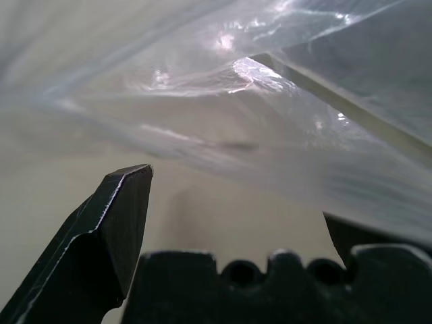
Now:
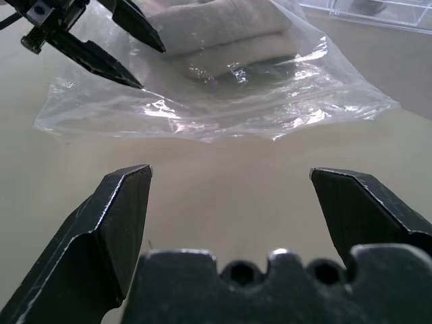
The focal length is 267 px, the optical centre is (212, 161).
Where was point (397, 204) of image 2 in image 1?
on the gripper
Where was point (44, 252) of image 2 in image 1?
on the gripper
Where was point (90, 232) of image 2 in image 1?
on the gripper
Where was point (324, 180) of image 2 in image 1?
on the gripper
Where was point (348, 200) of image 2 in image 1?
on the gripper
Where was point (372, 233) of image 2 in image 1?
on the gripper
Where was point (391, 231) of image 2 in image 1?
on the gripper
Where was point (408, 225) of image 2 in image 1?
on the gripper
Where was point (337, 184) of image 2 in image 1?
on the gripper
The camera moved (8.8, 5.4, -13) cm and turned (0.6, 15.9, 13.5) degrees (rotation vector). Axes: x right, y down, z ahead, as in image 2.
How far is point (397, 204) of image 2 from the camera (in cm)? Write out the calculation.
Match in image 1: it moves with the camera, so can't triangulate
Depth by eye ≈ 6.5 cm
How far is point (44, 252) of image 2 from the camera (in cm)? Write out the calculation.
Match in image 1: it moves with the camera, so can't triangulate
Depth by eye ≈ 5.5 cm
